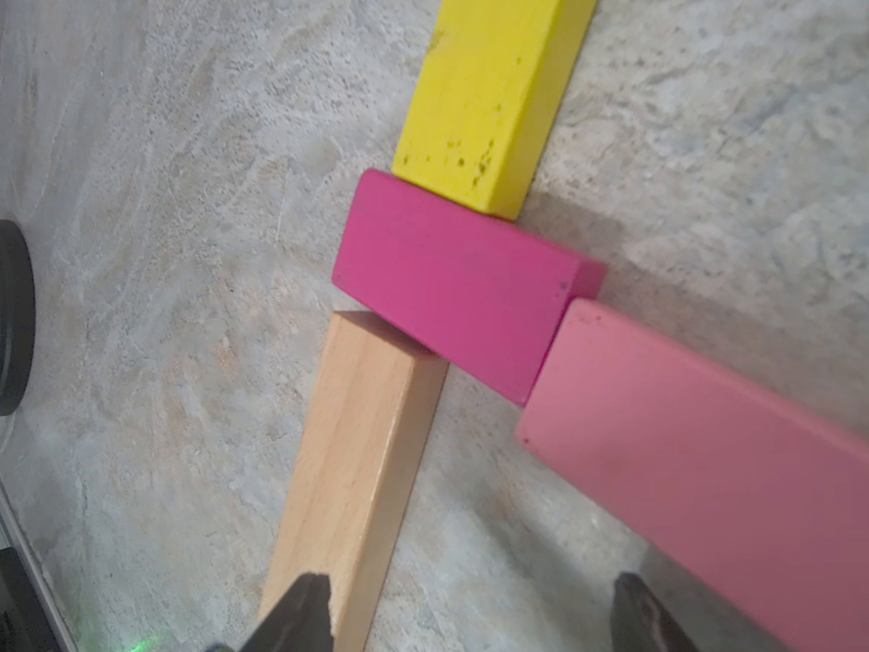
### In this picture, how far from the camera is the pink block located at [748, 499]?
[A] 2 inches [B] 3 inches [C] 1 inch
B

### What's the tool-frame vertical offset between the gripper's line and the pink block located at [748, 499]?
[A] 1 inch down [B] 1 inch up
B

